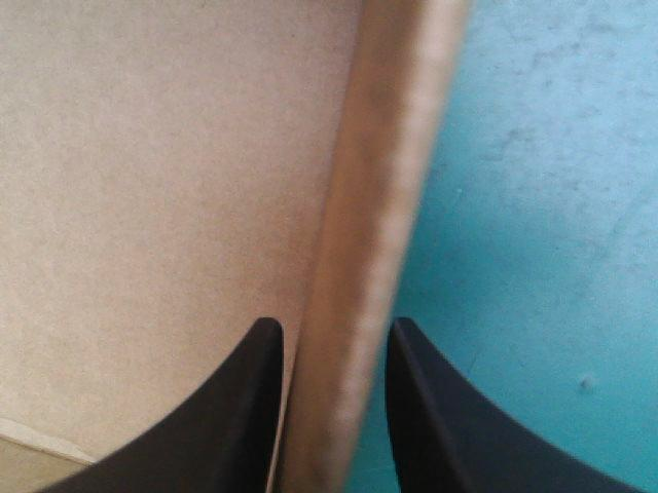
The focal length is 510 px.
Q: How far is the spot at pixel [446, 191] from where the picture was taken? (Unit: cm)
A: 14.0 centimeters
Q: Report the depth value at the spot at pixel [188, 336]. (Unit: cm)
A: 16.5 centimeters
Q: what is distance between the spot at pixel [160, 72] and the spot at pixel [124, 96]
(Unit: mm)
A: 14 millimeters
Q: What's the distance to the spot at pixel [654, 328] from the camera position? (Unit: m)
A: 0.140 meters
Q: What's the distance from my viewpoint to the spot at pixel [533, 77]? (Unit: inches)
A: 5.1 inches
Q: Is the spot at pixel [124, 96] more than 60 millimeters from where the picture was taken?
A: Yes
